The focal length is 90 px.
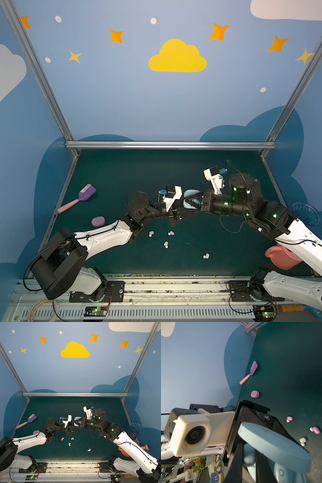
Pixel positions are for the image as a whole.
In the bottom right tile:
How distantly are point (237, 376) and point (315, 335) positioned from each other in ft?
1.745

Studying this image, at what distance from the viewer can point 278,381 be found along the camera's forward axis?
1.484ft

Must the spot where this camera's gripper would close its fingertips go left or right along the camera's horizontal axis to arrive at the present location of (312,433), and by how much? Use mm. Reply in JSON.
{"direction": "right", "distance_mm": 240}

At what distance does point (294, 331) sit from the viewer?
0.418m

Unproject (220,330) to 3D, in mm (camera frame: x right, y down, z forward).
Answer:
(-152, -482, 624)

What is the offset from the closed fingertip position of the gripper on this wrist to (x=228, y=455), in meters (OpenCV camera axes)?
(-0.022, 0.027, 0.038)

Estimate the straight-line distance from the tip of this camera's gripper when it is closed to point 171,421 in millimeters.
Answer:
84

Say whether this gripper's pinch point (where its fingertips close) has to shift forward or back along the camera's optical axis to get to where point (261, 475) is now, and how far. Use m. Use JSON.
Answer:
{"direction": "back", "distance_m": 0.038}

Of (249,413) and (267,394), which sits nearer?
(249,413)

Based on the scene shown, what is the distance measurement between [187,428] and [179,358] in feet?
2.079

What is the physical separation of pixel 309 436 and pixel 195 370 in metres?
0.697

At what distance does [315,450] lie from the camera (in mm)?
294

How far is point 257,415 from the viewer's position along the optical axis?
0.125 m

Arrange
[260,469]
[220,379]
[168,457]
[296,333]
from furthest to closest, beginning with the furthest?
[220,379], [296,333], [168,457], [260,469]

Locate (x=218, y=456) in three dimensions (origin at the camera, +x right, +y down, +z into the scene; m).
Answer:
(-0.195, 0.427, 0.820)

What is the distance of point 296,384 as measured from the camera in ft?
1.229

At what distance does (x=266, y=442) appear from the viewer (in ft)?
0.192

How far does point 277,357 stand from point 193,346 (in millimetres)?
529

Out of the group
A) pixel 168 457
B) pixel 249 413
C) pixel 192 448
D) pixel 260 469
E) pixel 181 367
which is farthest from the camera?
pixel 181 367

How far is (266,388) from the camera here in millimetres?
516

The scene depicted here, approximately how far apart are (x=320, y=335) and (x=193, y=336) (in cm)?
67.4

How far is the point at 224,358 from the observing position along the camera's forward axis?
0.684 metres

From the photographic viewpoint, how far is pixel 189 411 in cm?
11.7

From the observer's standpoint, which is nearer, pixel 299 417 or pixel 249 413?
pixel 249 413

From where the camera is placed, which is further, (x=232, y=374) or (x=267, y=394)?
(x=232, y=374)

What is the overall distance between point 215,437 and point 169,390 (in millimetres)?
606

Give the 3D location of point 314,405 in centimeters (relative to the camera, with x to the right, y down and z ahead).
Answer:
(26.1, 1.1, 30.9)
